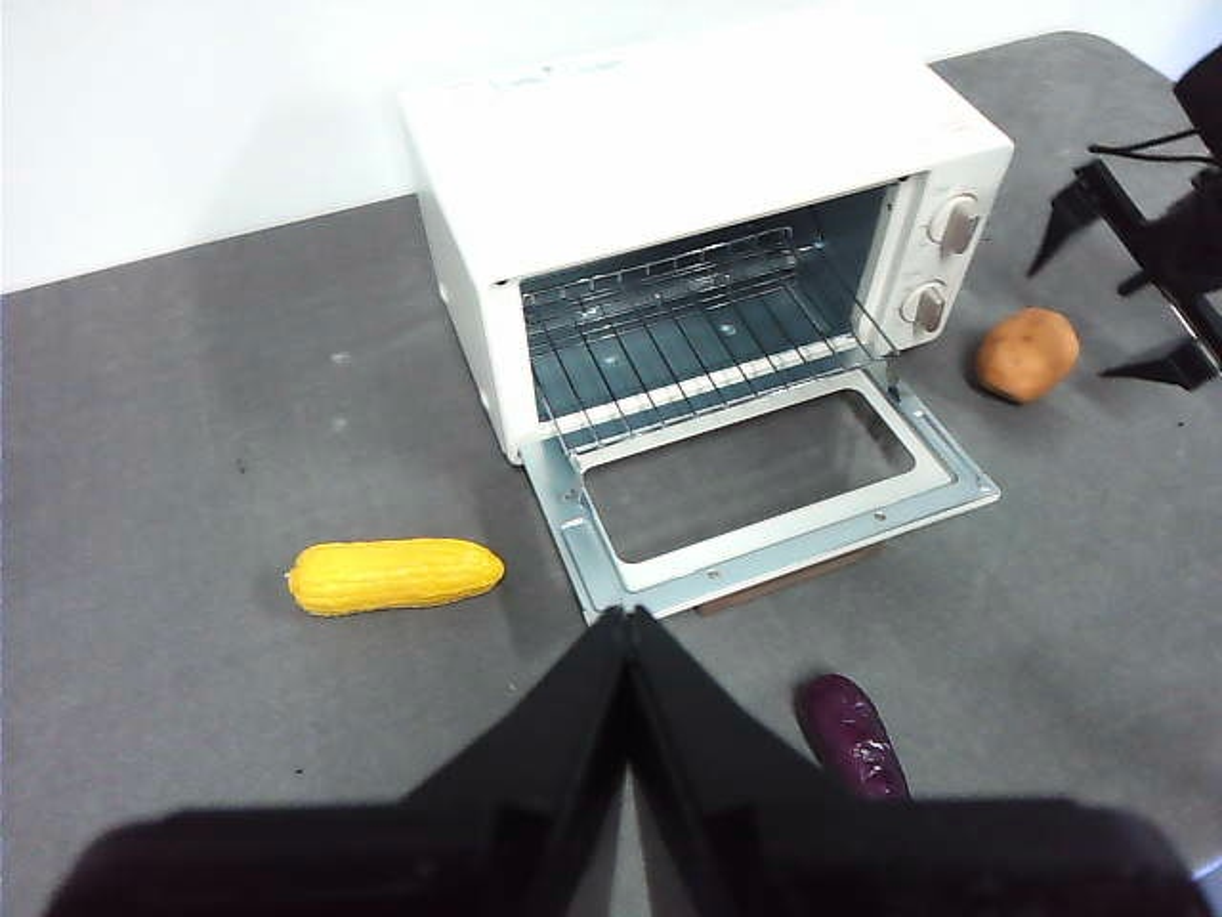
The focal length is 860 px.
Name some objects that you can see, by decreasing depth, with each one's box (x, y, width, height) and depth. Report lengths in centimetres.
1. white toaster oven: [403, 15, 609, 604]; 72.2 cm
2. orange-brown round vegetable: [976, 308, 103, 95]; 65.2 cm
3. yellow corn: [286, 539, 218, 76]; 55.7 cm
4. purple eggplant: [796, 674, 115, 126]; 50.2 cm

